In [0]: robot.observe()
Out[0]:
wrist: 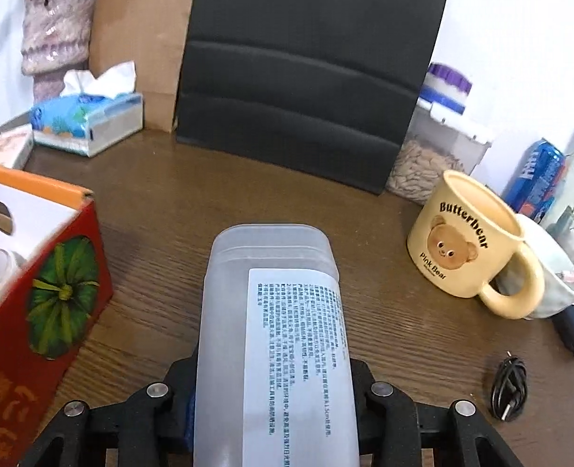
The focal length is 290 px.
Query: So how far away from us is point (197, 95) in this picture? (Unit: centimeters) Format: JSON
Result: {"estimate_cm": 28.2}
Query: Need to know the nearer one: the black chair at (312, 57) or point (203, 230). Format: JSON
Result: {"estimate": "point (203, 230)"}
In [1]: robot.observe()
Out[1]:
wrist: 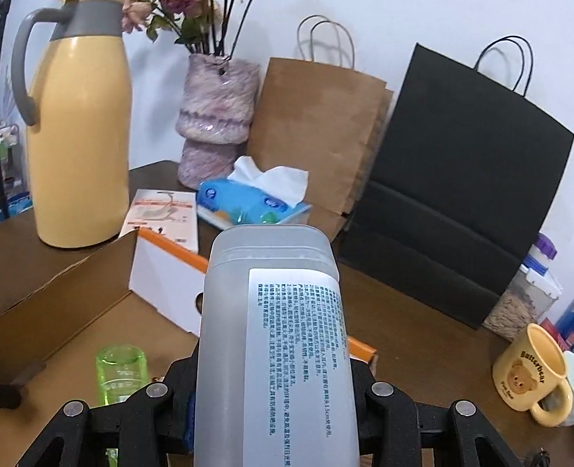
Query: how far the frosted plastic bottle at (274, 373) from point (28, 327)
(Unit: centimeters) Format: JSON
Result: {"estimate_cm": 20.0}
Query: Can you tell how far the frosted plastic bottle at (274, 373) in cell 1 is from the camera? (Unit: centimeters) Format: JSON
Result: {"estimate_cm": 6.0}
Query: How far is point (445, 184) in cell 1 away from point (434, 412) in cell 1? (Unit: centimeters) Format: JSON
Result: {"estimate_cm": 31.8}
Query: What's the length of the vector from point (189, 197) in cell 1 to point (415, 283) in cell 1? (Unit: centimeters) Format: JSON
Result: {"estimate_cm": 34.5}
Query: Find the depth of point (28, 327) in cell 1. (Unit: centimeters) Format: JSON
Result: {"estimate_cm": 13.8}
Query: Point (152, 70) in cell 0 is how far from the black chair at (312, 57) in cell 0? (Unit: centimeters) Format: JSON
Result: {"estimate_cm": 20.1}
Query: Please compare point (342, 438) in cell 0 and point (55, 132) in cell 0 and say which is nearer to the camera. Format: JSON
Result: {"estimate": "point (342, 438) in cell 0"}
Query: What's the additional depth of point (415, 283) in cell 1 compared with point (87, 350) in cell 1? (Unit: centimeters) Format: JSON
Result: {"estimate_cm": 18.9}
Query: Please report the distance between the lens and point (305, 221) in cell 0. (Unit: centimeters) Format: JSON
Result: {"estimate_cm": 24.5}
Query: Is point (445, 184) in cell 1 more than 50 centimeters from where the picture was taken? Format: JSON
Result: {"estimate": false}
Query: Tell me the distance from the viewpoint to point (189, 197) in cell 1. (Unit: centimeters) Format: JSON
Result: {"estimate_cm": 40.7}
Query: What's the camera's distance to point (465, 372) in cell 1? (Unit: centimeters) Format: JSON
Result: {"estimate_cm": 27.1}
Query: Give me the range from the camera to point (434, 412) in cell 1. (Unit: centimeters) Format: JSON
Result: {"estimate_cm": 6.5}
